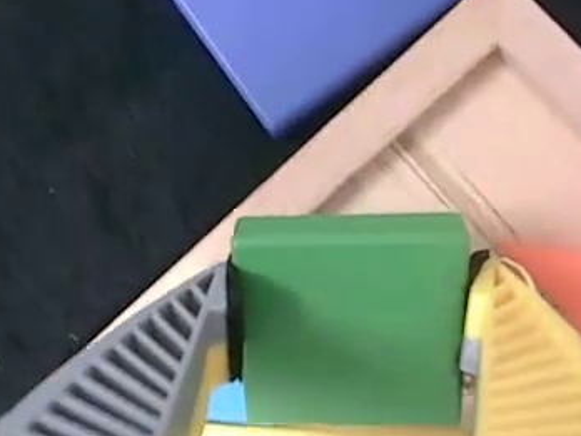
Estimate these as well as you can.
Please give distance of the blue triangle at 293,24 from point 449,319. Report lengths in centimeters. Round it. Return JSON. Answer: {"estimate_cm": 6}
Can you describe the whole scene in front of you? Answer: I'm holding a green block between a grey ribbed finger and a yellow ribbed finger. Behind it is a pale wooden frame or tray on a dark surface, with part of a blue-violet object at the top. A reddish-orange shape shows at the right edge, and a bit of light blue shows below the block.
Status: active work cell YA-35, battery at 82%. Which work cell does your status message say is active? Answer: The active work cell is YA-35.
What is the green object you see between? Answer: Your two gripper fingers.
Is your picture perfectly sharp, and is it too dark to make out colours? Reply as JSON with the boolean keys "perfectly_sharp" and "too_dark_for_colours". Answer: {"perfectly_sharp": false, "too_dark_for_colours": false}
Estimate the camera's range to point 331,276. Report lengths in centimeters. Round it. Return JSON. Answer: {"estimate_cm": 12}
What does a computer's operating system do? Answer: It manages the computer's hardware and lets other programs run on it.
